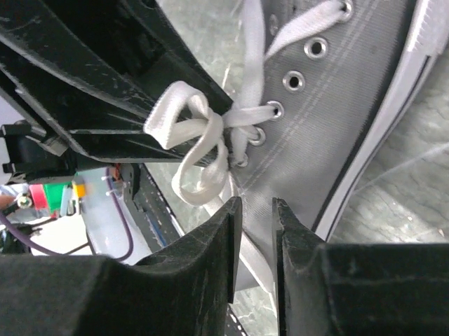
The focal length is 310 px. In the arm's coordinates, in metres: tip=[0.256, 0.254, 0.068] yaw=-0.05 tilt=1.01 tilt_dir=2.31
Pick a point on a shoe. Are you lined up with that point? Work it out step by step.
Shoe: at (332, 83)
Spot straight below the gripper: (330, 182)
Offset right in the picture ≈ 0.029 m
Offset up in the picture ≈ 0.058 m
Picture right, in the arm's axes = (cos(yaw), sin(yaw)) = (cos(-0.05), sin(-0.05)) = (0.999, -0.050)
Picture up, in the arm's axes = (-sin(yaw), cos(yaw)) = (0.050, 0.999)
Move = offset right * picture right + offset up * picture up = 0.029 * (0.999, -0.050) + 0.058 * (0.050, 0.999) = (0.032, 0.056) m
New position = tip + move = (0.256, 0.254) + (0.032, 0.056) = (0.288, 0.310) m
Length of the move = sqrt(0.032^2 + 0.056^2) = 0.064 m
Lined up (within 0.02 m)? 0.064 >= 0.02, so no
